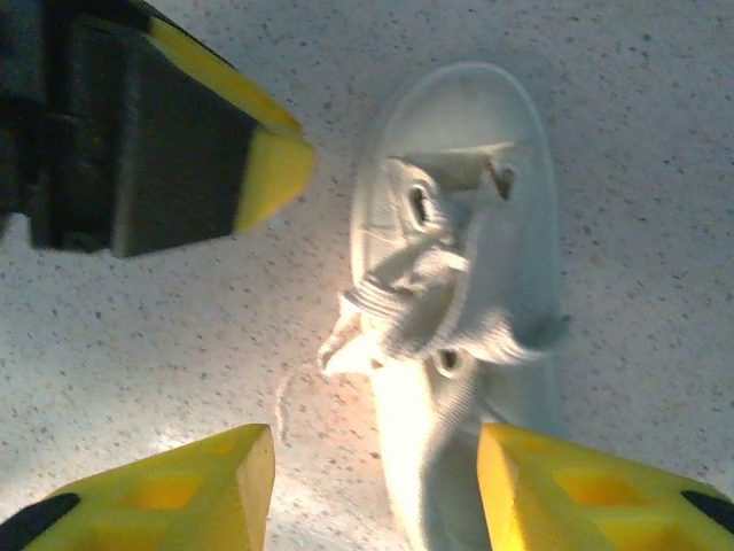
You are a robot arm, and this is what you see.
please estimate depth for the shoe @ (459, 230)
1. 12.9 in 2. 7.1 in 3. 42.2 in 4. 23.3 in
2. 7.1 in
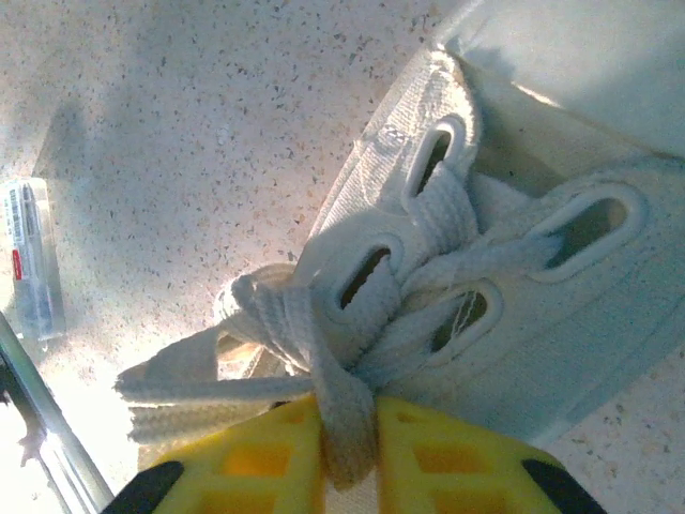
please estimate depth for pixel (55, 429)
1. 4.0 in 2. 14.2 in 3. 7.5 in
2. 14.2 in
